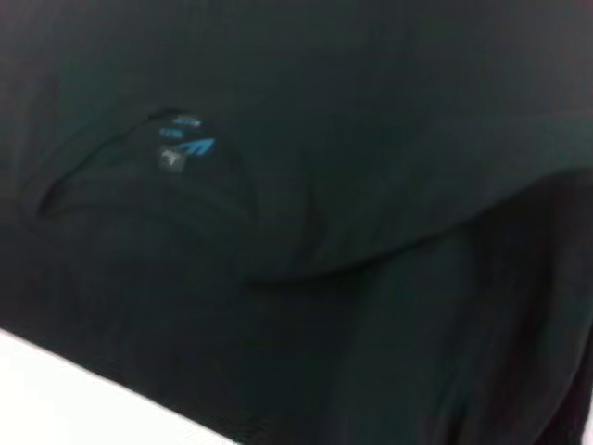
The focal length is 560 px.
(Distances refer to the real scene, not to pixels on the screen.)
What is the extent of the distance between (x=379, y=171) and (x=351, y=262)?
5.0cm

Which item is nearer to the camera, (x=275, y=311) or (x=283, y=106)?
(x=275, y=311)

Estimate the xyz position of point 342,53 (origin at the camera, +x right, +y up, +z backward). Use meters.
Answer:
(0.023, 0.099, -0.325)

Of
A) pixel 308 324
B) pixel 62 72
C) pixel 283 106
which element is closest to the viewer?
pixel 308 324

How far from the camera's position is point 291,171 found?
30.2 centimetres

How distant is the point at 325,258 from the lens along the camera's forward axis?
274 mm

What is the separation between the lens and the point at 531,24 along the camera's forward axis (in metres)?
0.286

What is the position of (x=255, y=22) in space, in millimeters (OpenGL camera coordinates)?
(-30, 129, -362)

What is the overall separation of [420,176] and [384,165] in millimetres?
20

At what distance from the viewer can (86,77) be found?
0.403m

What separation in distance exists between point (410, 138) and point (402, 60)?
0.050 m

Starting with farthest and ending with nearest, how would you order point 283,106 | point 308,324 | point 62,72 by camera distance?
1. point 62,72
2. point 283,106
3. point 308,324

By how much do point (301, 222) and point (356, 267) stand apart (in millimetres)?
39

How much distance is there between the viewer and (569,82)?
0.875 feet

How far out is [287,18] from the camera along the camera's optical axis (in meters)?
0.352

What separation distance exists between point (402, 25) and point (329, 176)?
0.099 meters

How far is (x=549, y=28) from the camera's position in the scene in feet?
0.922

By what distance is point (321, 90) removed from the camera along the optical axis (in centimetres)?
31.9

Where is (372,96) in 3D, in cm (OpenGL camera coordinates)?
(3.8, 6.9, -30.5)

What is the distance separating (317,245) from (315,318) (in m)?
0.037

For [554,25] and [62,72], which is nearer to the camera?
[554,25]

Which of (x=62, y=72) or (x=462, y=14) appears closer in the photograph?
(x=462, y=14)

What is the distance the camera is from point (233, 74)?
1.150ft
